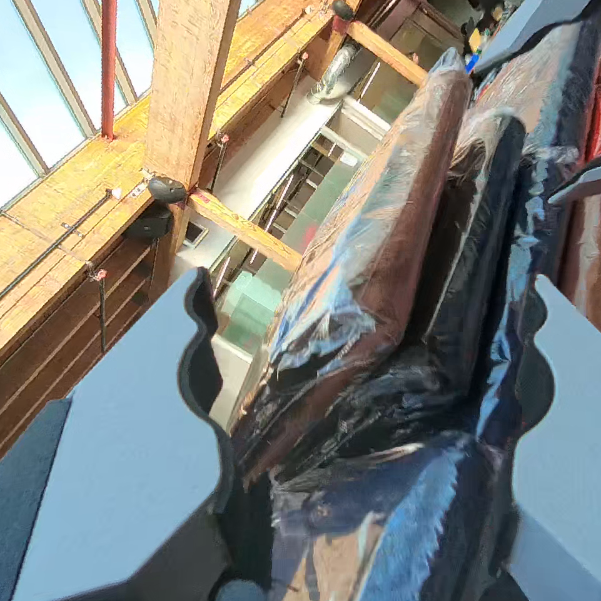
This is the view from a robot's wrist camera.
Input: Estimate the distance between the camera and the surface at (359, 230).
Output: 11.1 inches
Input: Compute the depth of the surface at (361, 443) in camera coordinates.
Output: 13.0 inches
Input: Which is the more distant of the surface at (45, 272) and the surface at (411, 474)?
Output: the surface at (45, 272)
